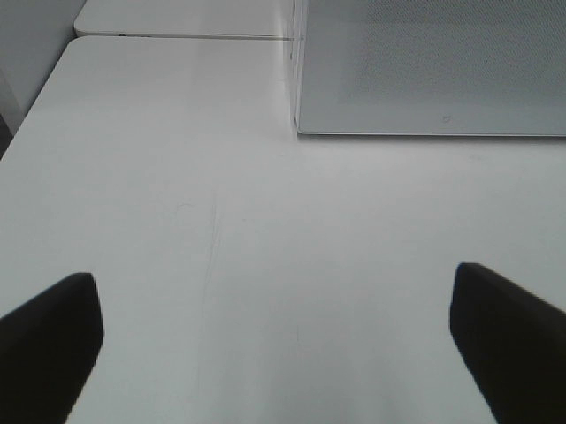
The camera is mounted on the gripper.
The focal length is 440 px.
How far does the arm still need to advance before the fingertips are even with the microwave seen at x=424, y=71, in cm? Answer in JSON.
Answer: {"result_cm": 37.2}
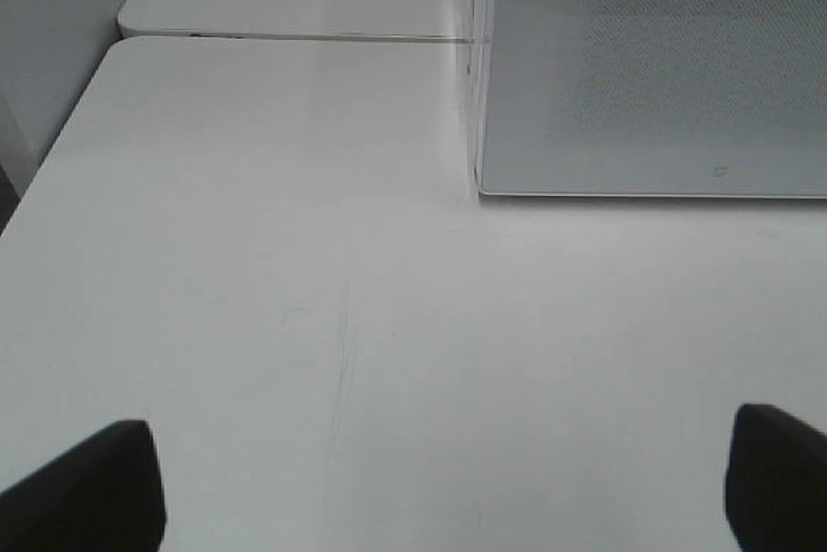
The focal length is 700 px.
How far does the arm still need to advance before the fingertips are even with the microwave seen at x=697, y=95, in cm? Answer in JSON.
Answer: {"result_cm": 37.2}
